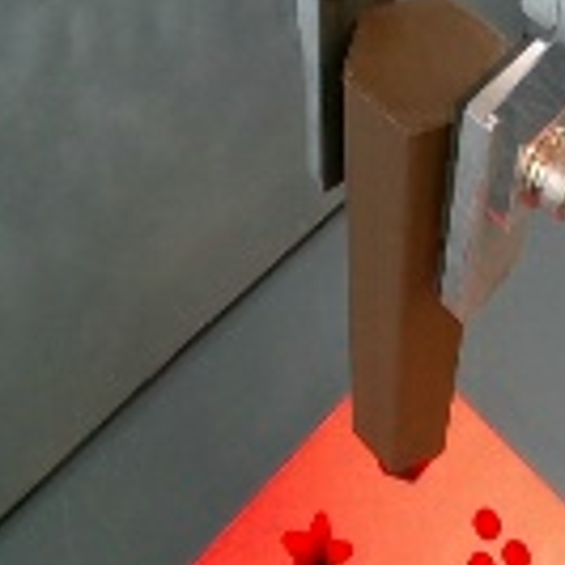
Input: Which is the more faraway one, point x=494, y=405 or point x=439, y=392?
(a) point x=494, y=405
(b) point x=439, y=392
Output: a
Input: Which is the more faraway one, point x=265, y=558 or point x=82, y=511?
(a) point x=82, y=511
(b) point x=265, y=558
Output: a
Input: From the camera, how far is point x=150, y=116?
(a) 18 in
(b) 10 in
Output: a
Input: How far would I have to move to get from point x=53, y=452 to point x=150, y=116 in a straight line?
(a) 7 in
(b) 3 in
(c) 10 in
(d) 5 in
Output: a
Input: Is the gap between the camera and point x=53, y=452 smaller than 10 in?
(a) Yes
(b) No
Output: b
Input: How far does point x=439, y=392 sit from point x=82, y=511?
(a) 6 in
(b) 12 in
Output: b
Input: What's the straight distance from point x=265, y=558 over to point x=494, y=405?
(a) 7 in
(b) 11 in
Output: a
